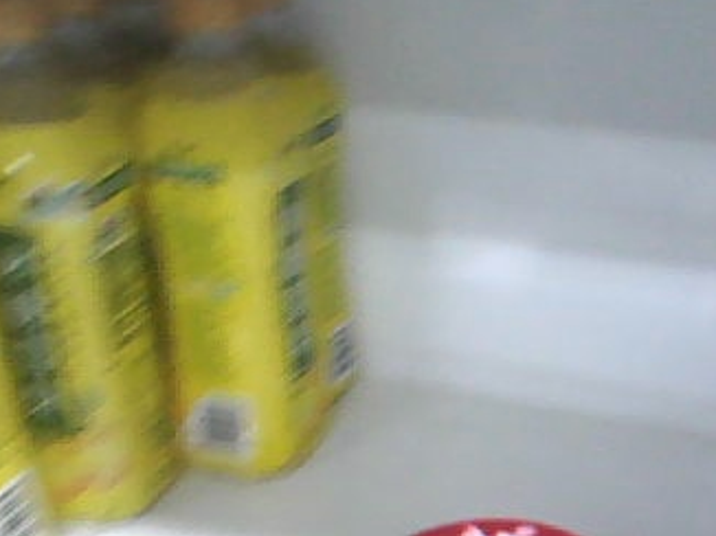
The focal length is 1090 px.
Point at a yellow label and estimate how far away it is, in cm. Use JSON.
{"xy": [229, 194], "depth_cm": 44.1}
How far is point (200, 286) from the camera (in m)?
0.464
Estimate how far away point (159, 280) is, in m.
0.468
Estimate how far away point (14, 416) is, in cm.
41.7
